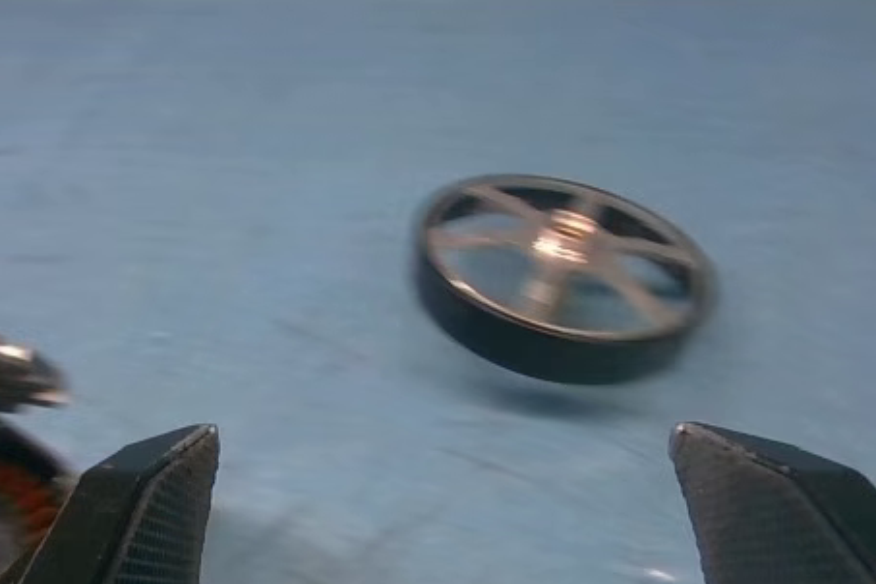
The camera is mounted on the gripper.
* **depth at the silver-spoked black-rimmed rotor:** 247 mm
* **the silver-spoked black-rimmed rotor - width:** 90 mm
